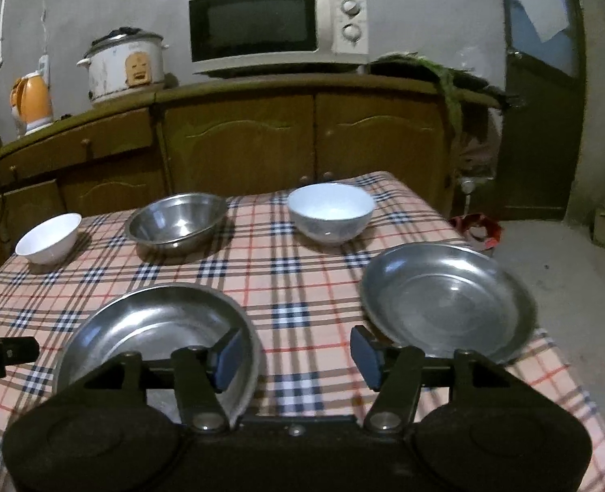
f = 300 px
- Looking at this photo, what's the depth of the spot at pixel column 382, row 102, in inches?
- 26 in
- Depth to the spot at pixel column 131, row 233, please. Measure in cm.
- 41 cm
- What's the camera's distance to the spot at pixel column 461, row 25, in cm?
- 92 cm
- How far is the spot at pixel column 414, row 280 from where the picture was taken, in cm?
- 36 cm
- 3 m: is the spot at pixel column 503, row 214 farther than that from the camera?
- No
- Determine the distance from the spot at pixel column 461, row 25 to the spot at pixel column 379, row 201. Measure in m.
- 1.10 m
